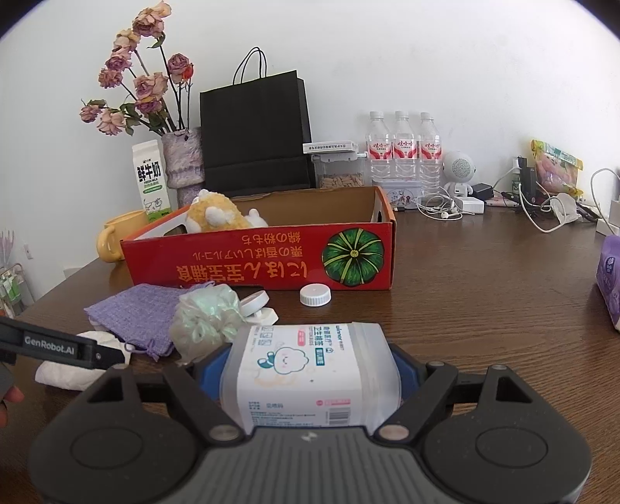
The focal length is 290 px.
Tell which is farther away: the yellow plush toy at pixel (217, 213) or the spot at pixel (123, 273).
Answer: The spot at pixel (123, 273), it's more distant.
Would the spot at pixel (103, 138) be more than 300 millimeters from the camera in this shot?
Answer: Yes.
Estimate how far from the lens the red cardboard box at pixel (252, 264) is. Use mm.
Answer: Close to 288 millimeters.
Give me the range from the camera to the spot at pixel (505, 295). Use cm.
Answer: Roughly 24.7 centimeters from the viewpoint.
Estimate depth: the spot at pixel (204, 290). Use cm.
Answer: Around 19.9 centimeters.
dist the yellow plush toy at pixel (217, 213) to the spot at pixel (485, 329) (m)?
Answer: I get 0.273 meters.
